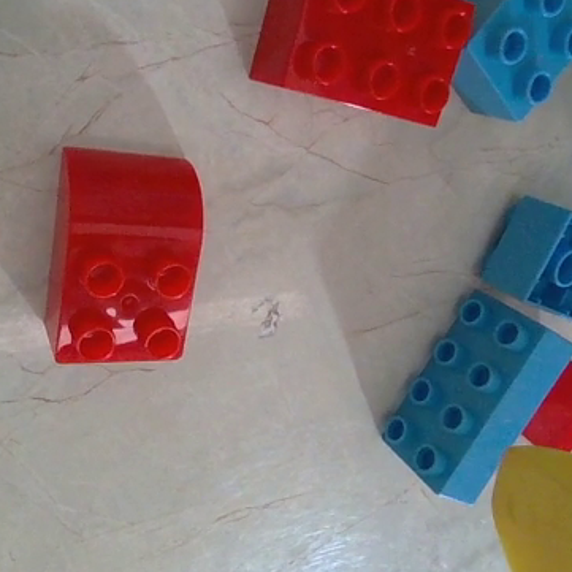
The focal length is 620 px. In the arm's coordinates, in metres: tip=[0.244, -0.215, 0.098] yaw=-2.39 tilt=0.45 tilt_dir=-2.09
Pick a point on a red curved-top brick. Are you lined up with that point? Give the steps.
Red curved-top brick: at (125, 260)
Spot straight below the gripper: (124, 319)
Offset right in the picture ~ 0.002 m
Offset up in the picture ~ 0.015 m
Picture right, in the arm's axes = (cos(yaw), sin(yaw)) = (cos(-2.39), sin(-2.39)) = (-0.731, -0.683)
Picture up, in the arm's axes = (-sin(yaw), cos(yaw)) = (0.683, -0.731)
Move = offset right * picture right + offset up * picture up = 0.002 * (-0.731, -0.683) + 0.015 * (0.683, -0.731) = (0.009, -0.012) m
New position = tip + move = (0.244, -0.215) + (0.009, -0.012) = (0.253, -0.227) m
Length of the move = sqrt(0.009**2 + (-0.012)**2) = 0.015 m
Lined up (within 0.02 m)? 0.015 < 0.02, so yes
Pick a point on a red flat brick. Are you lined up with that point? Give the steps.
Red flat brick: at (366, 35)
Spot straight below the gripper: (124, 319)
Offset right in the picture ~ 0.062 m
Offset up in the picture ~ 0.063 m
Picture right, in the arm's axes = (cos(yaw), sin(yaw)) = (cos(-2.39), sin(-2.39)) = (-0.731, -0.683)
Picture up, in the arm's axes = (-sin(yaw), cos(yaw)) = (0.683, -0.731)
Move = offset right * picture right + offset up * picture up = 0.062 * (-0.731, -0.683) + 0.063 * (0.683, -0.731) = (-0.002, -0.088) m
New position = tip + move = (0.244, -0.215) + (-0.002, -0.088) = (0.242, -0.303) m
Length of the move = sqrt((-0.002)**2 + (-0.088)**2) = 0.088 m
Lined up (within 0.02 m)? 0.088 >= 0.02, so no
